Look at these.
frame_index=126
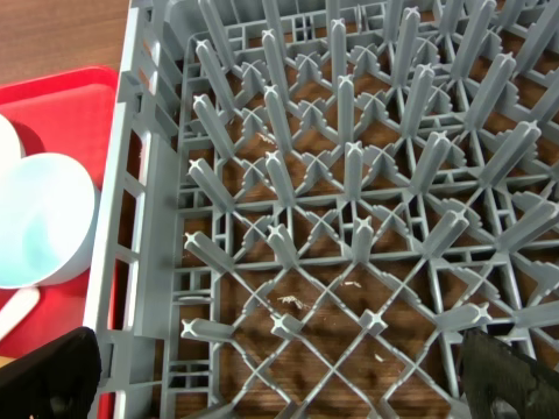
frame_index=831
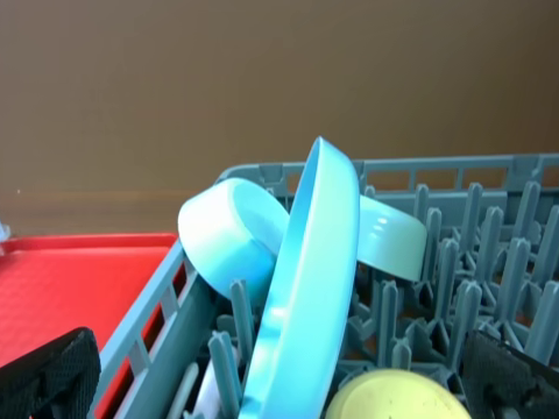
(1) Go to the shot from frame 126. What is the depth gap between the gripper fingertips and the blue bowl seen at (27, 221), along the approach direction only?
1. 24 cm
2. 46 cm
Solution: 1. 24 cm
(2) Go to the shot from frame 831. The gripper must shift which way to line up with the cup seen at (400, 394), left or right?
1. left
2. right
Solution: 2. right
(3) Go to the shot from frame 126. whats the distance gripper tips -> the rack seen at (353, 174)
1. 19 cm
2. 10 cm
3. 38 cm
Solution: 1. 19 cm
